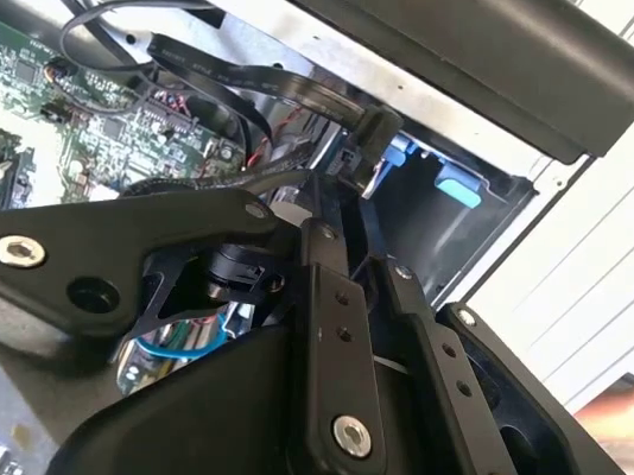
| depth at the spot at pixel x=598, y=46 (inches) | 5.2 |
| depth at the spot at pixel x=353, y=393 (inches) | 2.9 |
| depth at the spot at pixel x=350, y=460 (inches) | 2.5 |
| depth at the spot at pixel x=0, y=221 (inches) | 2.8 |
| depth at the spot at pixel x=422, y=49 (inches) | 5.2 |
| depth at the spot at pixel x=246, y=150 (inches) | 11.8 |
